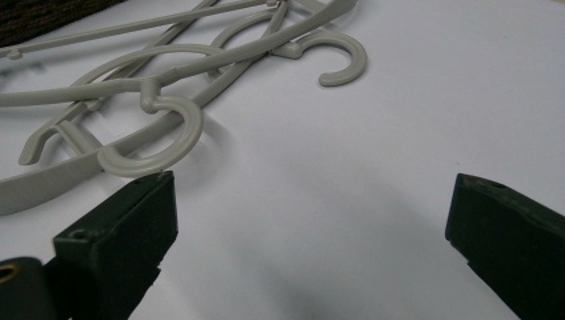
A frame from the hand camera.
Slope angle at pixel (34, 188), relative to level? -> 76 deg
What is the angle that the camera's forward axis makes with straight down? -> 37 deg
